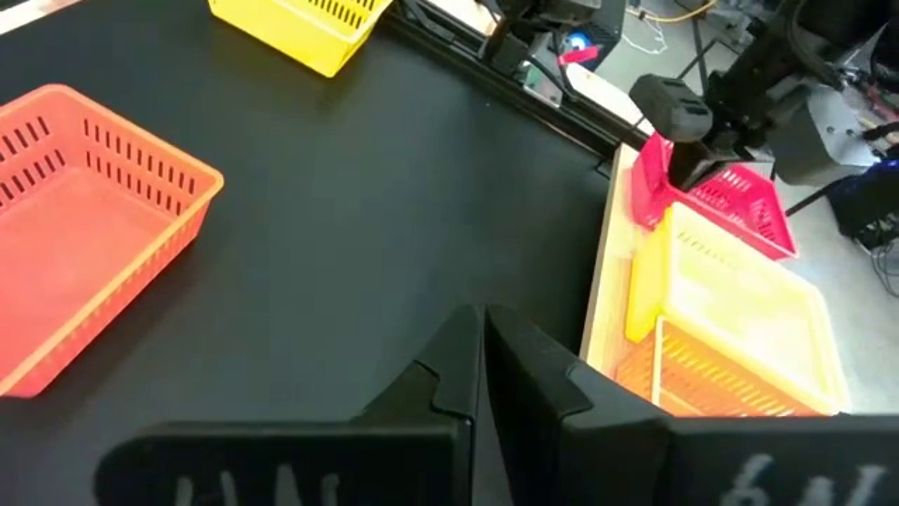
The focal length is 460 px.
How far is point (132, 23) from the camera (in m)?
0.386
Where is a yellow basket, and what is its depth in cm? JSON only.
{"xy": [313, 28], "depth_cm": 40.2}
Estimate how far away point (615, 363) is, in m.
0.331
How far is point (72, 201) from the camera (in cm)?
28.2
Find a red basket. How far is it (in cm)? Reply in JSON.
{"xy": [735, 198], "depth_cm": 49.0}
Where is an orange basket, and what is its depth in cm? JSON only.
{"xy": [107, 194], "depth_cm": 29.4}
